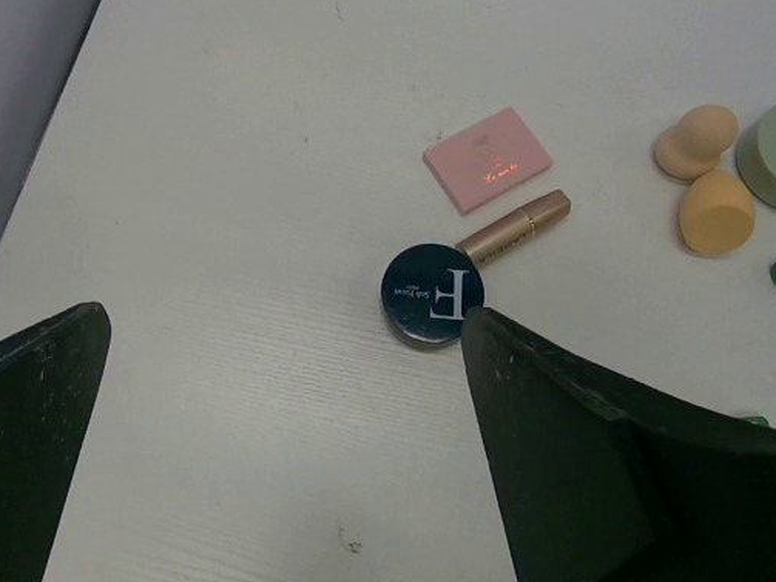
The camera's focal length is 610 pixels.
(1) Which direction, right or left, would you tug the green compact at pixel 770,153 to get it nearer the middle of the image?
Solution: left
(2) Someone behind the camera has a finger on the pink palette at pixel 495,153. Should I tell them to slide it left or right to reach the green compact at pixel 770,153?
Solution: right
